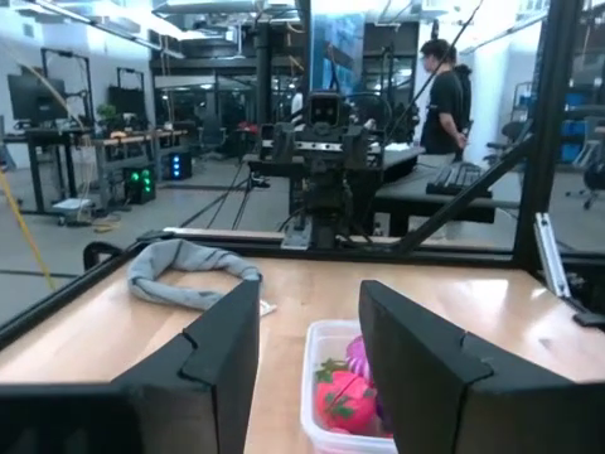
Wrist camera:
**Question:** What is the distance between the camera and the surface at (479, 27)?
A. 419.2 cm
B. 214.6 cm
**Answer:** A

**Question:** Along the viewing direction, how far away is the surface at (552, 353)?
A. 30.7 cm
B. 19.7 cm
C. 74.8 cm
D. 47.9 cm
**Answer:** D

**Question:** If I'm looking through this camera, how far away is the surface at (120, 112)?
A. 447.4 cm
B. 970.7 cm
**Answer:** A

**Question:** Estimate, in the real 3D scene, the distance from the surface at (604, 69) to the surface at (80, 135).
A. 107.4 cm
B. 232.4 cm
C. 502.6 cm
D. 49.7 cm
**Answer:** C

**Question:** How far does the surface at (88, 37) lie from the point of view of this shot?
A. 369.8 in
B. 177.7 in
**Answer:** B

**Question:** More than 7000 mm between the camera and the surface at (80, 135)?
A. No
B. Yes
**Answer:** A

